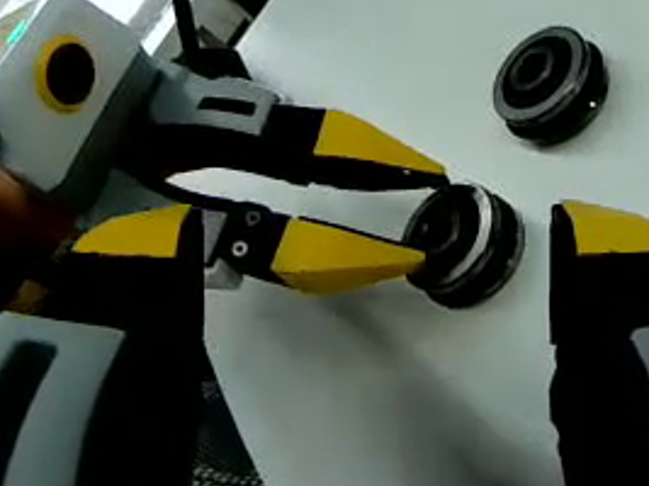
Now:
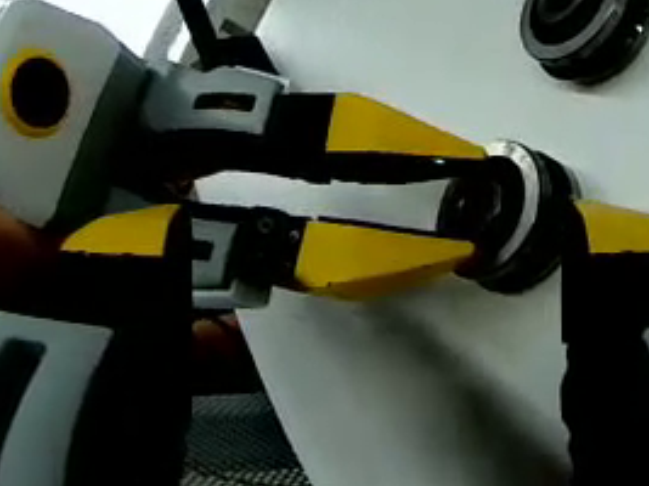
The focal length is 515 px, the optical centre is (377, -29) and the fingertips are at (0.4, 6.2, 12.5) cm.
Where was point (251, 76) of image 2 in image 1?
[251, 87]
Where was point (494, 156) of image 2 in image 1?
[457, 185]
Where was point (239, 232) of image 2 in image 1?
[228, 222]
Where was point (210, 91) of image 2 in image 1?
[215, 95]
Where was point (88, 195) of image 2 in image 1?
[92, 172]
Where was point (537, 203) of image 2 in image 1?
[489, 234]
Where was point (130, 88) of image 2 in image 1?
[143, 83]
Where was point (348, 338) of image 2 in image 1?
[303, 332]
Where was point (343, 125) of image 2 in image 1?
[330, 136]
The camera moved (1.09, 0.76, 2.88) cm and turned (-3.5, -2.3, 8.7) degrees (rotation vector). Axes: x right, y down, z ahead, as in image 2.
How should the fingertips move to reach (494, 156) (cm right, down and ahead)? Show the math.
Match in image 1: (457, 185)
Lens distortion: too large to triangulate
Depth ≈ 13.3 cm
Right of the camera ≈ 3.2 cm
Down from the camera ≈ 5.1 cm
From the fingertips = (right, down, depth) - fingertips = (3.2, 5.1, 13.3) - (0.4, 6.2, 12.5) = (2.8, -1.1, 0.8) cm
Between the fingers? maybe
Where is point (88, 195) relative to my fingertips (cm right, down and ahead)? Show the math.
Match in image 1: (92, 172)
Lens distortion: too large to triangulate
Depth ≈ 14.1 cm
Right of the camera ≈ -9.7 cm
Down from the camera ≈ 7.5 cm
From the fingertips = (right, down, depth) - fingertips = (-9.7, 7.5, 14.1) - (0.4, 6.2, 12.5) = (-10.1, 1.3, 1.6) cm
Between the fingers? no
